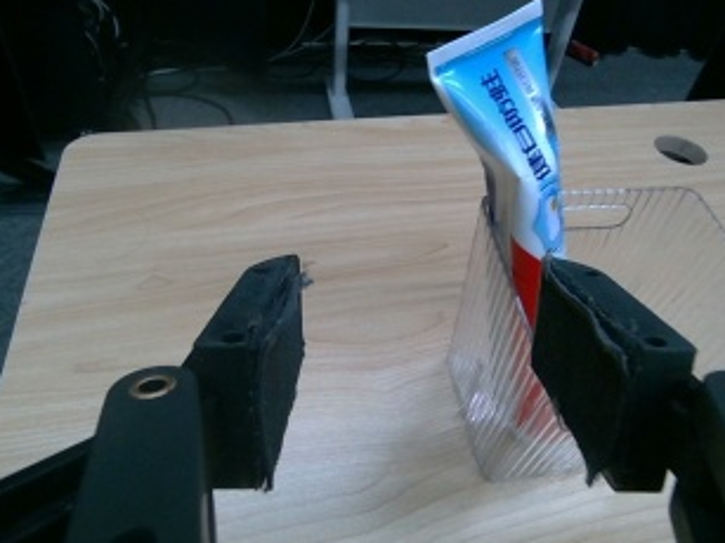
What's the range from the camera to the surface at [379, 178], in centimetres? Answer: 41.6 cm.
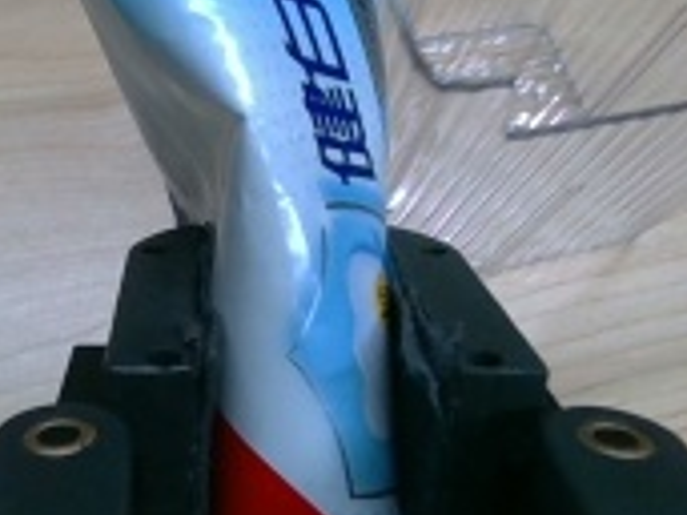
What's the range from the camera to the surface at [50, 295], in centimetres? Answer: 21.9 cm.
